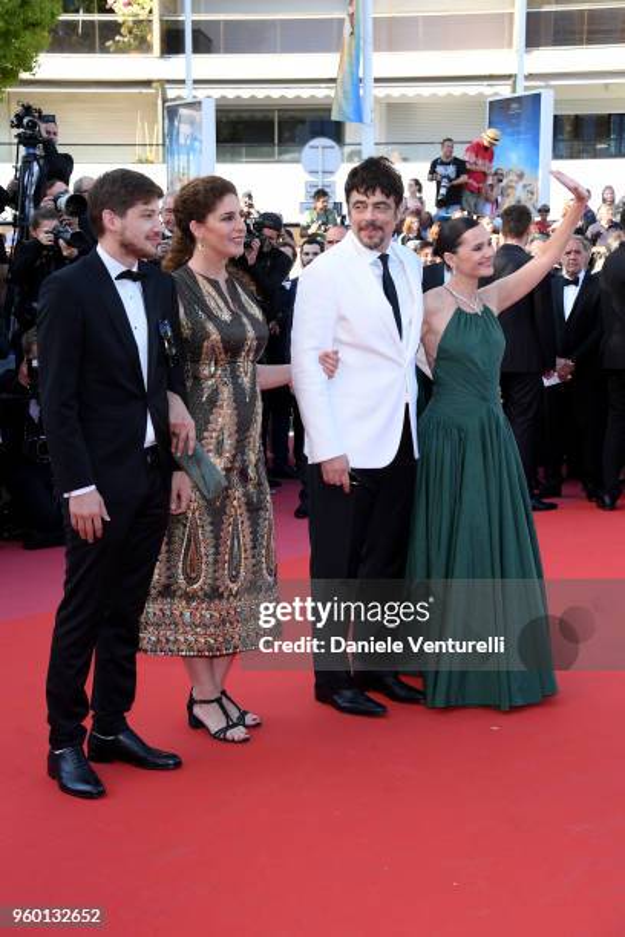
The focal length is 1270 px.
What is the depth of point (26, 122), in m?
8.227
